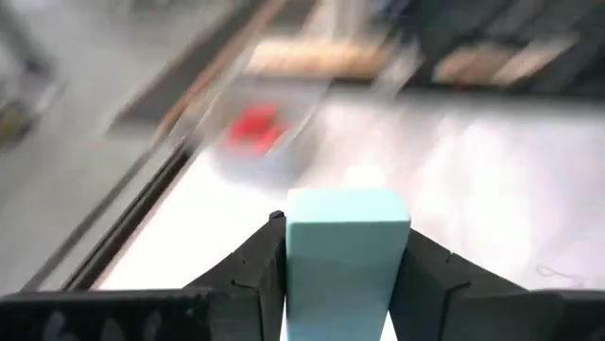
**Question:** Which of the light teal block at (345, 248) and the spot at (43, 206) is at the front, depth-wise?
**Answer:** The light teal block at (345, 248).

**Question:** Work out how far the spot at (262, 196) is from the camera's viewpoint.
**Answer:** 47.1cm.

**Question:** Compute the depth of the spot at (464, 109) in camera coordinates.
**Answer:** 58.4cm.

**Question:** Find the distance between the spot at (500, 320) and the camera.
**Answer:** 4.7cm.

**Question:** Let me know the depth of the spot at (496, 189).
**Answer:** 43.1cm.

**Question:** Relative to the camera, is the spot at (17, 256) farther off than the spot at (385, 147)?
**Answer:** Yes.

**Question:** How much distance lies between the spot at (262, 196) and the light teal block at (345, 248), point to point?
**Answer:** 39.9cm.

